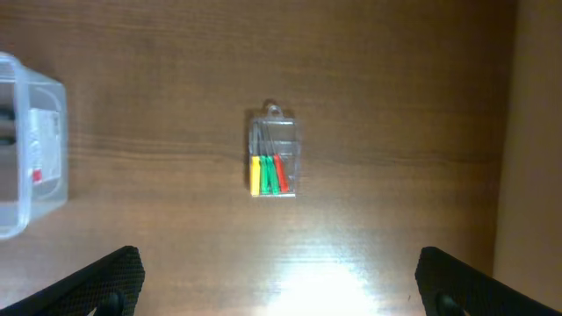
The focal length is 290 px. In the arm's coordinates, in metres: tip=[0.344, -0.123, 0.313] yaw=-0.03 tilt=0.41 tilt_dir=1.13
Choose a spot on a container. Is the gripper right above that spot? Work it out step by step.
Container: pixel (33, 163)
Where the gripper would land: (241, 168)
Offset right in the image ≈ -0.220 m
Offset up in the image ≈ 0.014 m
Image right, in the arm's axes = (cos(yaw), sin(yaw)) = (cos(-0.03), sin(-0.03)) = (1.000, -0.030)
Image up, in the arm's axes = (-sin(yaw), cos(yaw)) = (0.030, 1.000)
Move = offset right × image right + offset up × image up = -0.220 × (1.000, -0.030) + 0.014 × (0.030, 1.000) = (-0.220, 0.021) m
Target = tip + move = (0.344, -0.123) + (-0.220, 0.021) = (0.124, -0.102) m
Distance to move = √((-0.220)² + 0.021²) = 0.221 m
Lined up (within 0.02 m)? 0.221 ≥ 0.02, so no
